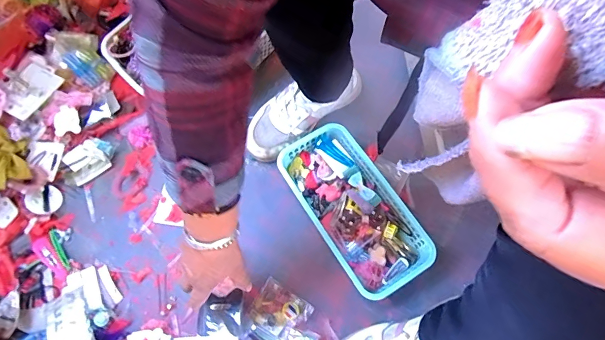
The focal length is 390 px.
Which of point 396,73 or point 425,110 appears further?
point 396,73

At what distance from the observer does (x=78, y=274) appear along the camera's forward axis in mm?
597

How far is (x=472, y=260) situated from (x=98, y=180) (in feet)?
2.053

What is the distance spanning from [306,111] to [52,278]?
469 millimetres

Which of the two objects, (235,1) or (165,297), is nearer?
(235,1)

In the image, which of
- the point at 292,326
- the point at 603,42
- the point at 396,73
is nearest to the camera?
the point at 603,42

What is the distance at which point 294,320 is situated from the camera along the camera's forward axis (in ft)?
1.888

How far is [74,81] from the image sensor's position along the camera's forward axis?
715mm

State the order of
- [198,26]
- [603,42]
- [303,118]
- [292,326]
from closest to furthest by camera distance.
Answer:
1. [603,42]
2. [198,26]
3. [292,326]
4. [303,118]

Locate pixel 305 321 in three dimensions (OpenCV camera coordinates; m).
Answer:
(0.004, 0.219, 0.575)

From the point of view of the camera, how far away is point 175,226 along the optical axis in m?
0.638

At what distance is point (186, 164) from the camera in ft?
1.140

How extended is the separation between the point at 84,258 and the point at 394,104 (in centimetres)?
57.9

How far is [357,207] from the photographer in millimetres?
614

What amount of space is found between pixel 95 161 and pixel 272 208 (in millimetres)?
320

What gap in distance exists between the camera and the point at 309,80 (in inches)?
20.65

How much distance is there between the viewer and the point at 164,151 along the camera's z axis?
35.5 cm

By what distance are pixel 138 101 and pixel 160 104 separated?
0.456m

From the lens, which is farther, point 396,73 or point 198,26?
point 396,73

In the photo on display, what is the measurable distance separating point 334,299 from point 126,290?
0.319 meters

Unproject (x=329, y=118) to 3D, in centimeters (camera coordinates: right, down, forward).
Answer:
(4.8, -9.2, 69.3)

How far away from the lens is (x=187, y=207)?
37.5 centimetres

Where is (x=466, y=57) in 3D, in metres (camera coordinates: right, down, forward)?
(0.054, -0.038, 0.129)
